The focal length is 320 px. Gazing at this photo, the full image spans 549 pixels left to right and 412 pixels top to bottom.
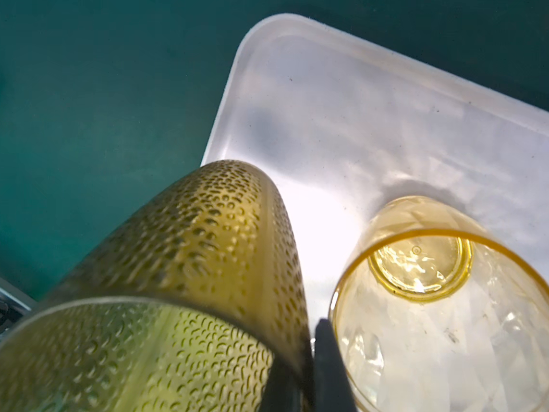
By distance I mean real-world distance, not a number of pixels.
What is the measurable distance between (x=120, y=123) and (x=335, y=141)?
0.171 metres

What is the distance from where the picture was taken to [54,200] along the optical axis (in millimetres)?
297

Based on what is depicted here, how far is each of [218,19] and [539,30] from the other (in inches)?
7.66

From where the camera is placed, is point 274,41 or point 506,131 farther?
point 274,41

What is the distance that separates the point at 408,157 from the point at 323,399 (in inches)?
6.12

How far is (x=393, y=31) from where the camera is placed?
18.1 cm

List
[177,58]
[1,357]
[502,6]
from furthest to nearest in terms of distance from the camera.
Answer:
[177,58] > [502,6] > [1,357]

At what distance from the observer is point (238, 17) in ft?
0.680

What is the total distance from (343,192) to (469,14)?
0.122 m

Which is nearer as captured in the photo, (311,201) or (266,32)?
(266,32)

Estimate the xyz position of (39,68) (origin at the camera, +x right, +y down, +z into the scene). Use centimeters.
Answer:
(-19.6, -10.8, 27.1)

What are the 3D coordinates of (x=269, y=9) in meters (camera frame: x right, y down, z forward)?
(-0.003, -0.122, 0.200)

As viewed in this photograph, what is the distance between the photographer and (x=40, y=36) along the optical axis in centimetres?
26.4

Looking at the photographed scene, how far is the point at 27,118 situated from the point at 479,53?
13.80 inches

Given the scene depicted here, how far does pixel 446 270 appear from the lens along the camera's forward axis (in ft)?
0.653

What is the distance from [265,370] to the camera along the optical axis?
114 millimetres

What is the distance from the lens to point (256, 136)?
0.221 metres

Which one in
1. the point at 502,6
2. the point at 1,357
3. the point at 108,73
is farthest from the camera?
the point at 108,73

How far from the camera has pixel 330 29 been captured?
18.7 centimetres

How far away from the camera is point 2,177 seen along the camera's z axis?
12.26 inches

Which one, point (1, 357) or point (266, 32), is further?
point (266, 32)

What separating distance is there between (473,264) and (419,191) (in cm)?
5.0

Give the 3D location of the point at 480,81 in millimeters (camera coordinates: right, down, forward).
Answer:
(120, -68, 173)
